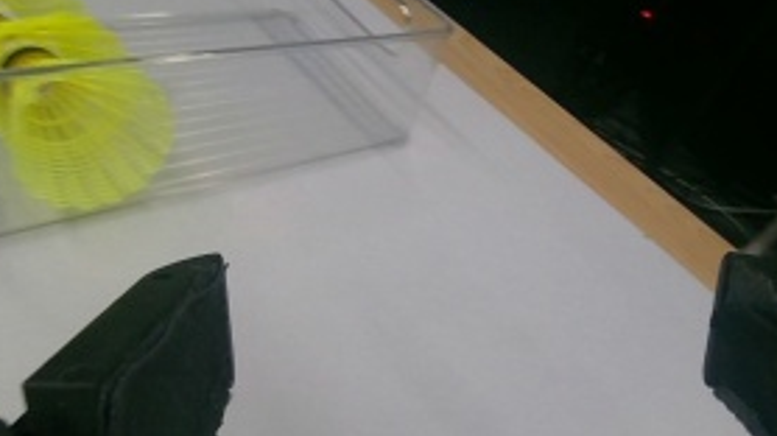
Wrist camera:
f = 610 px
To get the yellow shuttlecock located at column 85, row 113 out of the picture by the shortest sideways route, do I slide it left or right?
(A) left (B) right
A
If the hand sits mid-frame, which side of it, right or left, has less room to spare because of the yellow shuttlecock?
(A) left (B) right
A
